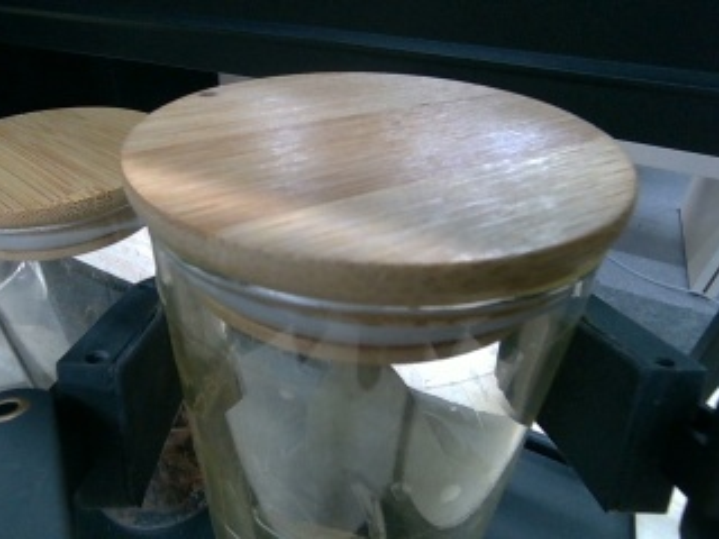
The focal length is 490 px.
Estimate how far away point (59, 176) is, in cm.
11.9
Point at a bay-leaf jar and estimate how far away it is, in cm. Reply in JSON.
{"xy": [16, 183], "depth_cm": 11.6}
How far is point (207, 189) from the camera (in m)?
0.048
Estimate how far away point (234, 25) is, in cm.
18.3
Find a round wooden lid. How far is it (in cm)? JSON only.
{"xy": [360, 187], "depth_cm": 4.8}
